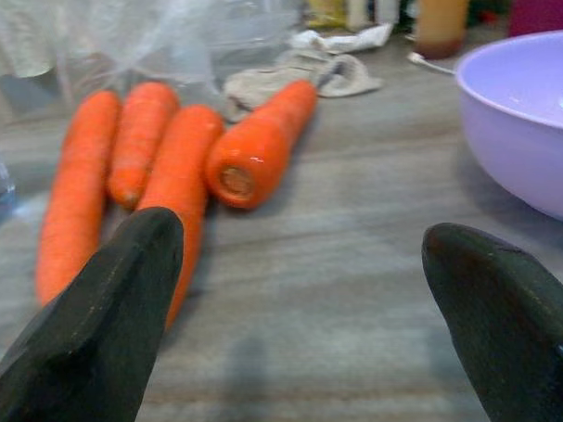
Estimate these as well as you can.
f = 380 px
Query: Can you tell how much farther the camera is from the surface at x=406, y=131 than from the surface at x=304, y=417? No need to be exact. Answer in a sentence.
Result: The surface at x=406, y=131 is farther from the camera than the surface at x=304, y=417 by 6 inches.
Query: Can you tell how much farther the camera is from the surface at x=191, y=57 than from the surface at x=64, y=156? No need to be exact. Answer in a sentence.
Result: The surface at x=191, y=57 is farther from the camera than the surface at x=64, y=156 by 4 inches.
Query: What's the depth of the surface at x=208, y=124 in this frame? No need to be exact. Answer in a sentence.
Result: The estimated depth of the surface at x=208, y=124 from the camera is 10 inches.
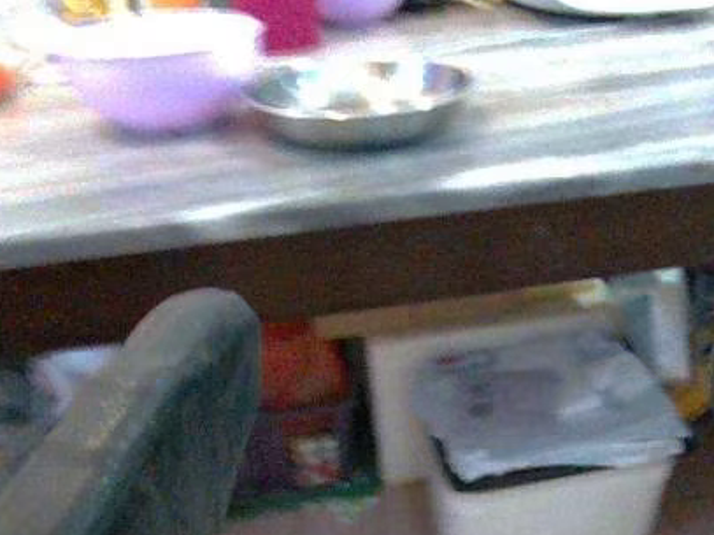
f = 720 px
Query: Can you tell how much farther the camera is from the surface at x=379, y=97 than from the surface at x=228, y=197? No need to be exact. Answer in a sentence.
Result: The surface at x=379, y=97 is farther from the camera than the surface at x=228, y=197 by 5 inches.
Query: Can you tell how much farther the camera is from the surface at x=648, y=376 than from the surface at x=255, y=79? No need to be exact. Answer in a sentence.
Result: The surface at x=648, y=376 is farther from the camera than the surface at x=255, y=79 by 15 inches.
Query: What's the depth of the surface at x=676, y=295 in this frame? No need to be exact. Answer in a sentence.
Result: The estimated depth of the surface at x=676, y=295 from the camera is 37 inches.
